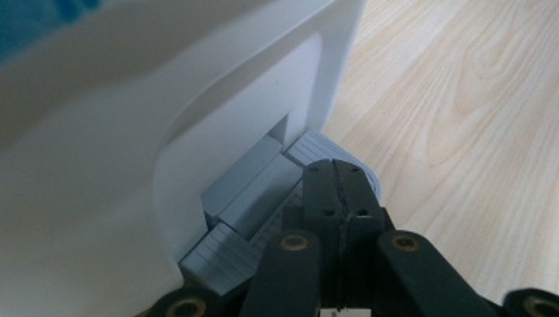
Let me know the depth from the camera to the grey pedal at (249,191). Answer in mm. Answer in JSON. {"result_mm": 102}
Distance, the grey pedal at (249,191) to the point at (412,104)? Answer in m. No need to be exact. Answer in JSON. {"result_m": 0.11}
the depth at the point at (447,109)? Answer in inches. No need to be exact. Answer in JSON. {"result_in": 7}
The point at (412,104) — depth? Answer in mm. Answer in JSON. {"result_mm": 174}
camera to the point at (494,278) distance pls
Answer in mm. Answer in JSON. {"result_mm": 119}
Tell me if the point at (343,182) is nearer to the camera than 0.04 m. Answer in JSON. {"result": false}
